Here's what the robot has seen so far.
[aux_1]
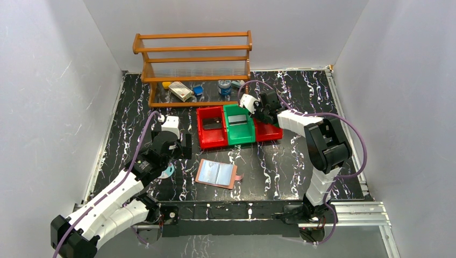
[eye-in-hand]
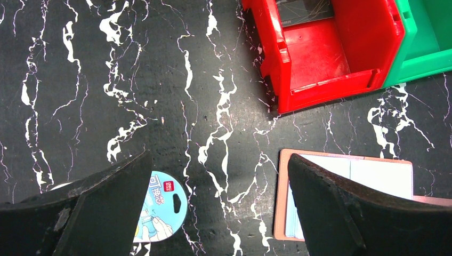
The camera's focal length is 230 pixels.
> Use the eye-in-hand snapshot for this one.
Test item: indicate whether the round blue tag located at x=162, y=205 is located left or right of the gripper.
The round blue tag located at x=162, y=205? left.
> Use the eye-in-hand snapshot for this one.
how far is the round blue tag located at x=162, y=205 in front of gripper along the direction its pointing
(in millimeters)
About 21mm, forward only.
